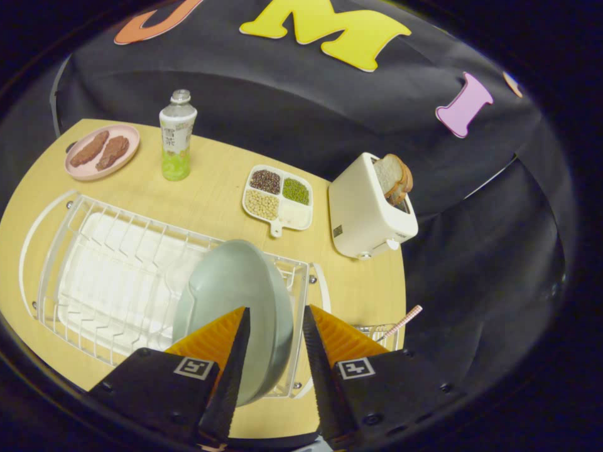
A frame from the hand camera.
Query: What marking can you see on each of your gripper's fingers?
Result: Each finger has a square black-and-white marker that looks like a printed code.
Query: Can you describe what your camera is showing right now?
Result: My gripper is at a pale grey-green dish over a white wire rack on a light wooden table, with a toaster, a bottle, a divided dish and a pink plate of brown food nearby.
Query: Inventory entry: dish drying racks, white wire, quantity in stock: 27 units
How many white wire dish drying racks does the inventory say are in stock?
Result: The inventory lists 27 units in stock.
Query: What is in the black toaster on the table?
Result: The toaster is white, not black; it holds bread.
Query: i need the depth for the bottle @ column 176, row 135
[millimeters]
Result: 250 millimetres.
